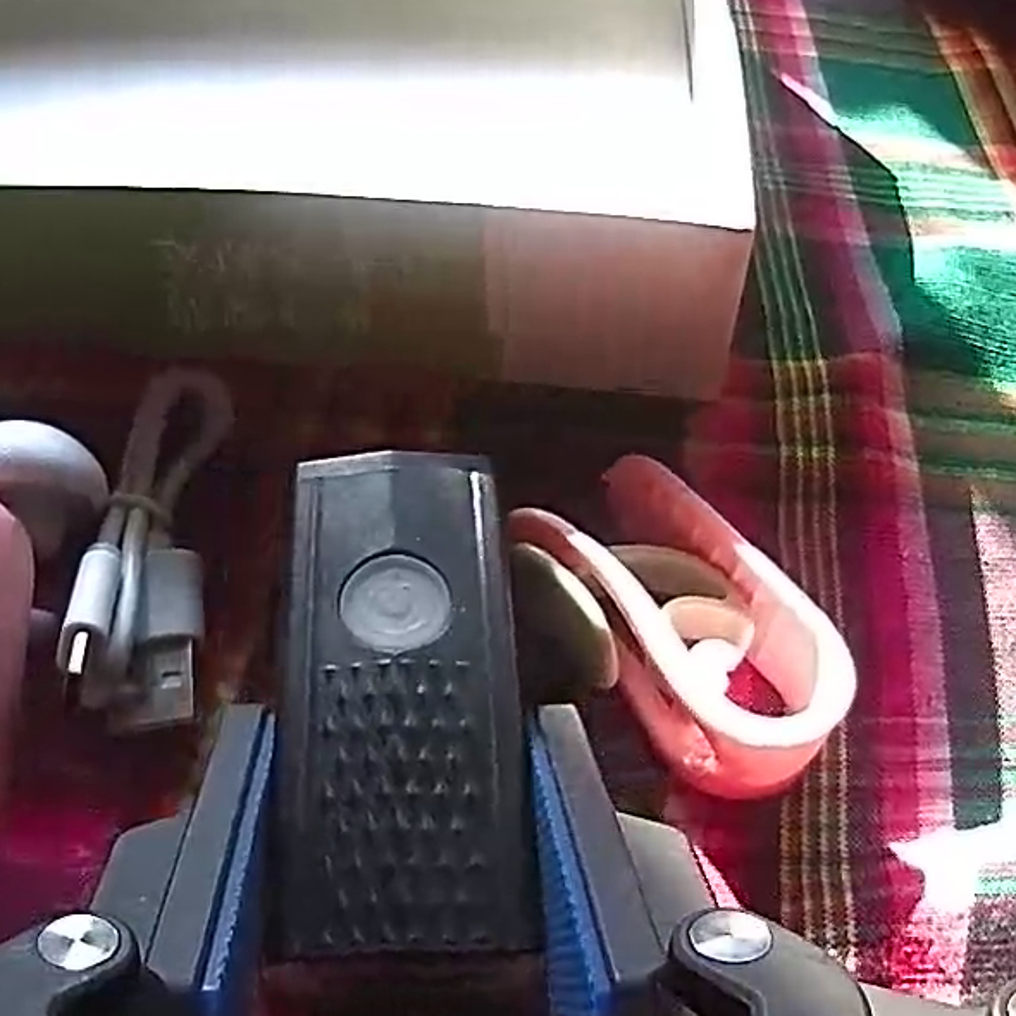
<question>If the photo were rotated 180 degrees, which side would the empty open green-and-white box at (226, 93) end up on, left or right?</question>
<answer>right</answer>
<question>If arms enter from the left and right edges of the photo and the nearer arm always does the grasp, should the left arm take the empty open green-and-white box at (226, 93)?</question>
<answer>yes</answer>
